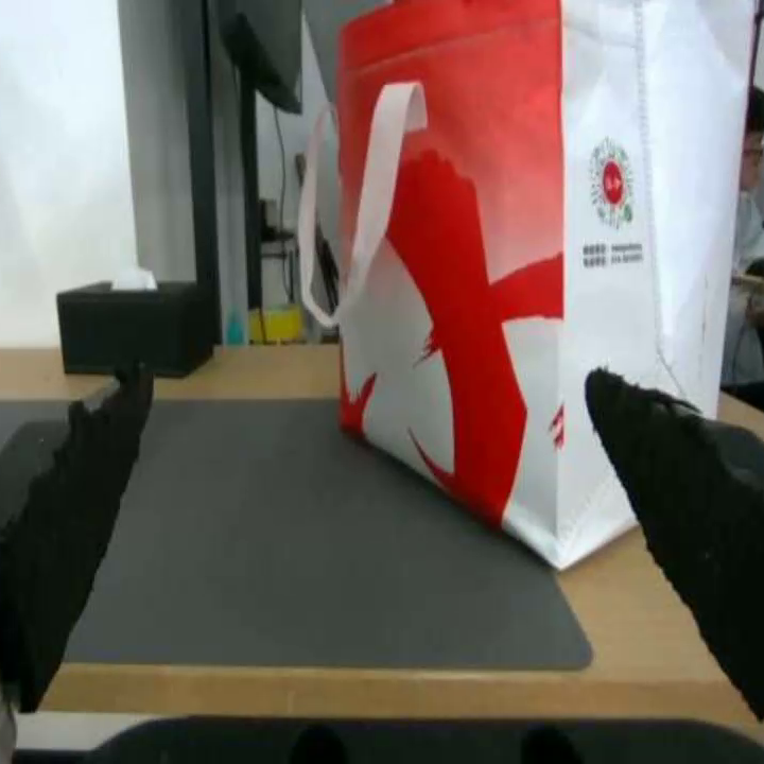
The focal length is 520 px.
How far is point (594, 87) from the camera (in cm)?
32.8
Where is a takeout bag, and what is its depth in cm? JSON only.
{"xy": [541, 150], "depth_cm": 32.1}
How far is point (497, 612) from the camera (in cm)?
33.3
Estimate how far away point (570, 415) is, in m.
0.34
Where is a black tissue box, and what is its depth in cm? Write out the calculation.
Pixel: (159, 330)
Opposite edges: (59, 330), (213, 330)
Size in pixels = 213 - 59 = 154 px
Actual size ≈ 22.7 cm
Depth = focal length · actual size / size in pixels = 520 · 22.7 / 154 = 76.6 cm
